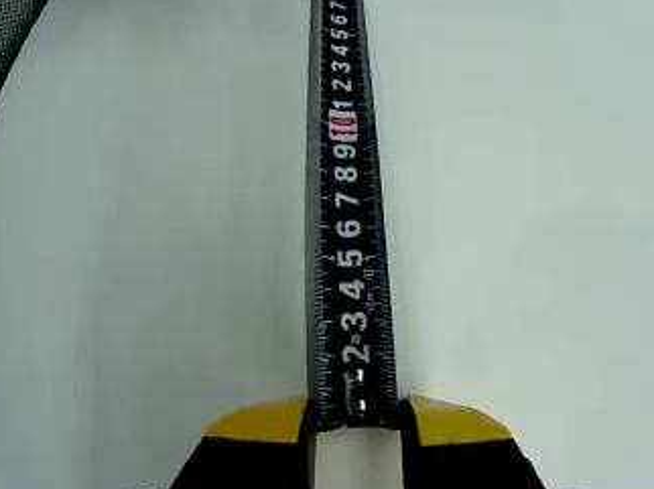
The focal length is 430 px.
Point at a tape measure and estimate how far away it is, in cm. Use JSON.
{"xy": [356, 388], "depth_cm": 11.1}
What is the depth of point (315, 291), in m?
0.12
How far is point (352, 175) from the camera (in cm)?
13.8
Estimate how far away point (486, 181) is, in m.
0.16
